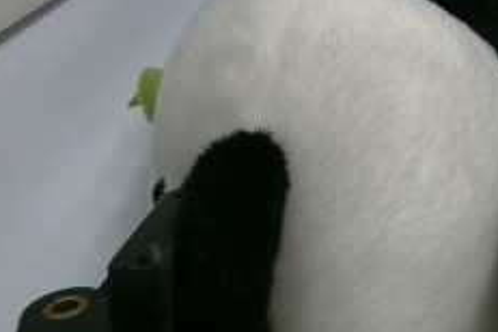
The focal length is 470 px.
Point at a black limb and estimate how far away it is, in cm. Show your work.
Location: (225, 249)
Opposite edges: (175, 251), (274, 259)
Size in the image = √((274 − 175)² + (259 − 251)²) = 99 px
Physical size ≈ 1.7 cm
Distance = focal length × physical size ÷ size in the image = 470 × 1.7 ÷ 99 = 8.1 cm
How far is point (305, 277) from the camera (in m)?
0.08
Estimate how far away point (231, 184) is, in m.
0.08
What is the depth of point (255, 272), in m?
0.07
